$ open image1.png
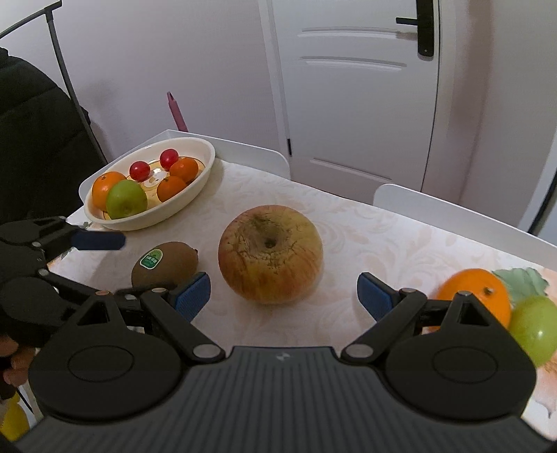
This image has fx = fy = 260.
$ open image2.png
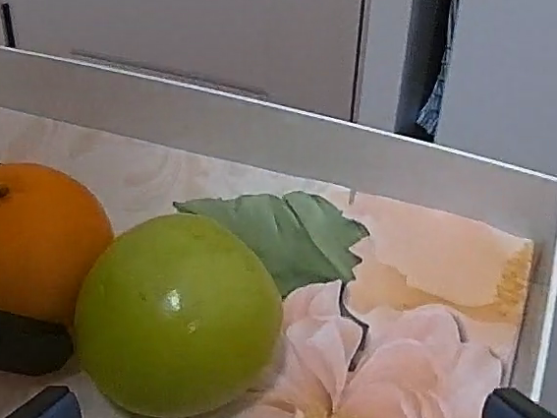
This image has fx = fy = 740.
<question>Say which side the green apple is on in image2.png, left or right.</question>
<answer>left</answer>
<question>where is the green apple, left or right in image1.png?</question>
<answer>left</answer>
